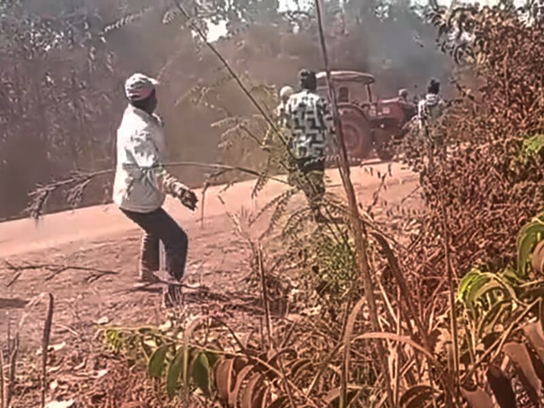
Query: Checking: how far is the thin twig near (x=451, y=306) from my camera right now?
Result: 4.31 m.
